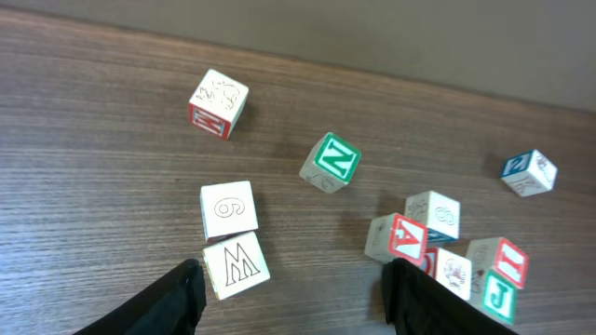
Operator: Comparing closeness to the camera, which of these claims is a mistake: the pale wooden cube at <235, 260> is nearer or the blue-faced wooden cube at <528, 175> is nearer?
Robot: The blue-faced wooden cube is nearer
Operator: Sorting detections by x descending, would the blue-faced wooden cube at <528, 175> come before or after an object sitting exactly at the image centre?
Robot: Before
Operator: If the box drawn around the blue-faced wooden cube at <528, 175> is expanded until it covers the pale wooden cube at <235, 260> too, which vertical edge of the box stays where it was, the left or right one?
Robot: Right
